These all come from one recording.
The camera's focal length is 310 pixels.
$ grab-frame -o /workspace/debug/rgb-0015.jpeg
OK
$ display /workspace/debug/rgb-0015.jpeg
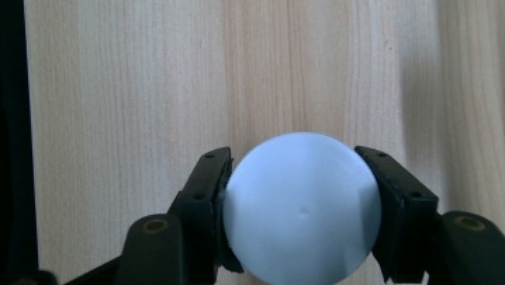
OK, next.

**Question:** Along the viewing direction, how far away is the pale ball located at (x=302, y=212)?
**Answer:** about 7.6 cm

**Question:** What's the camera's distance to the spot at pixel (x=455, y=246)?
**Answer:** about 5.8 cm

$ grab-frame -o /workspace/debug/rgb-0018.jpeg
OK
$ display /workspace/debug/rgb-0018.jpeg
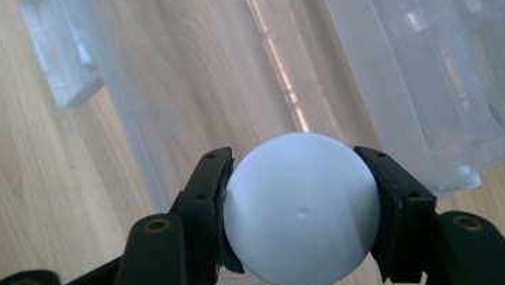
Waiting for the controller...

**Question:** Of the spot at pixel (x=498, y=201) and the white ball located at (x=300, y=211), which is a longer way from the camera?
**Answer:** the spot at pixel (x=498, y=201)

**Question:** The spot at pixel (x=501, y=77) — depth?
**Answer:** about 29.6 cm

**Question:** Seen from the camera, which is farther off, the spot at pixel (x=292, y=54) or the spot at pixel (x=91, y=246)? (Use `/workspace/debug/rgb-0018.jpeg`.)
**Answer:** the spot at pixel (x=292, y=54)

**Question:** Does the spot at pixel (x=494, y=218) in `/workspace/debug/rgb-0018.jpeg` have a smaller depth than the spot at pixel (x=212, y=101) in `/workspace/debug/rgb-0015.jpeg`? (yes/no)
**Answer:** no

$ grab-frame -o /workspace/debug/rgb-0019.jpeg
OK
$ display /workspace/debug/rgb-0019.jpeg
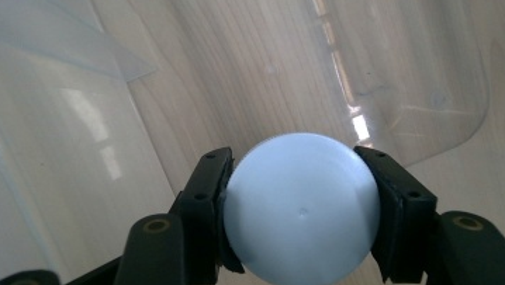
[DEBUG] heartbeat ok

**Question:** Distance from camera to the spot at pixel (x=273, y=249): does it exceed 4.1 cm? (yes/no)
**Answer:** yes

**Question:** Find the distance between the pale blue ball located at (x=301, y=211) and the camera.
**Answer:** about 7.7 cm

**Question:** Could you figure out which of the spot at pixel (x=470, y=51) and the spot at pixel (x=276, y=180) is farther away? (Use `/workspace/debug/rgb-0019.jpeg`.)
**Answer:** the spot at pixel (x=470, y=51)

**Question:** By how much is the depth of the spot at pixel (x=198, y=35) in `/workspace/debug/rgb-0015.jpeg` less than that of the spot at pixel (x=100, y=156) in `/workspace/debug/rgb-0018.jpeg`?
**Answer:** 10.3 cm

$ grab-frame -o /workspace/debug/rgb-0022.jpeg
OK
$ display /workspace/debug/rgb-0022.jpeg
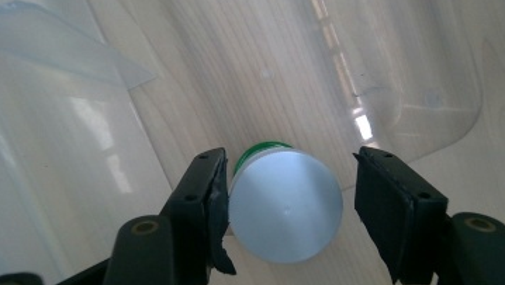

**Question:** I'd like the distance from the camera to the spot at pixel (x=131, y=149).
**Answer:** about 16.0 cm

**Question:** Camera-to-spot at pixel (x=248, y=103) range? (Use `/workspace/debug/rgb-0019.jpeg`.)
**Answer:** about 15.5 cm

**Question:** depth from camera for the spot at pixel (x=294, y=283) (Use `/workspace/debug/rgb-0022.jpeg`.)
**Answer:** about 16.7 cm

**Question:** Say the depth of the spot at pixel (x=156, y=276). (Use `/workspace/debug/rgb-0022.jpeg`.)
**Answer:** about 5.4 cm

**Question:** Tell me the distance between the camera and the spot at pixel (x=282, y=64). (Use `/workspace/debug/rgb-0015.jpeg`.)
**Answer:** about 13.1 cm

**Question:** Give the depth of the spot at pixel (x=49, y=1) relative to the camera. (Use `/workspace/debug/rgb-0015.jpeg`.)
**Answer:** about 13.5 cm

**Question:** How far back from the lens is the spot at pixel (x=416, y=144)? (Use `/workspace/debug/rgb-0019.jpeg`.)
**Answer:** about 16.0 cm

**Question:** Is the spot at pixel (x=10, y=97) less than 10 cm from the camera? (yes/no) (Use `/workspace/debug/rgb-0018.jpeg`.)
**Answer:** no

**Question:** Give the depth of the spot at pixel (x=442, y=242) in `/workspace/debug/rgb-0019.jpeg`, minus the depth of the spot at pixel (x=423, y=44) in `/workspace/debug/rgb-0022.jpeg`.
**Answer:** -9.7 cm

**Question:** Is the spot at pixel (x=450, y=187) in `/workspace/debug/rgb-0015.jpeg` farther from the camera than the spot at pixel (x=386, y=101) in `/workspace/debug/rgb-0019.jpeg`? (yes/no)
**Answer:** no

